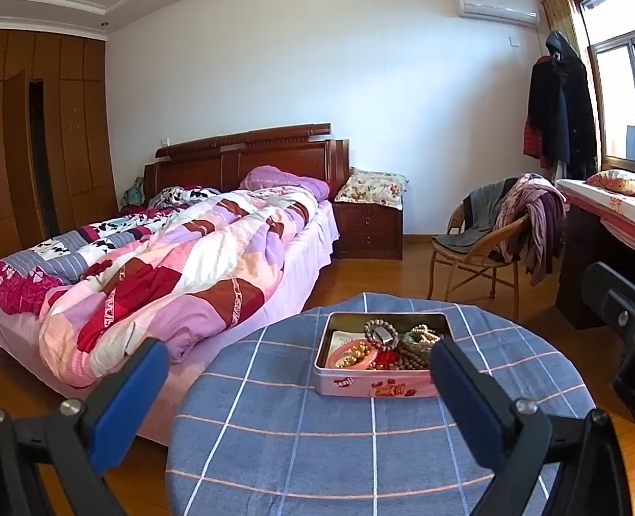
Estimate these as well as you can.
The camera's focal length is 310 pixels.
Q: distance camera the bed located at (183, 271)
Measure in m. Just the number.
A: 1.0
Q: Tell me if pixel (360, 105) is beyond 2 m from the camera. Write 1 for yes and 0 for no.
A: 1
Q: For the log: distance between pixel (354, 395) and the checked tablecloth located at (356, 464), in m? Just the number.
A: 0.1
Q: Any idea how far the bed located at (183, 271) is from pixel (272, 1), in m? Just the number.
A: 2.7
Q: How much distance separates the camera from pixel (310, 224), in m? Just the number.
A: 1.8
Q: Which is closest to the camera between pixel (272, 1) and the checked tablecloth located at (356, 464)?
A: checked tablecloth located at (356, 464)
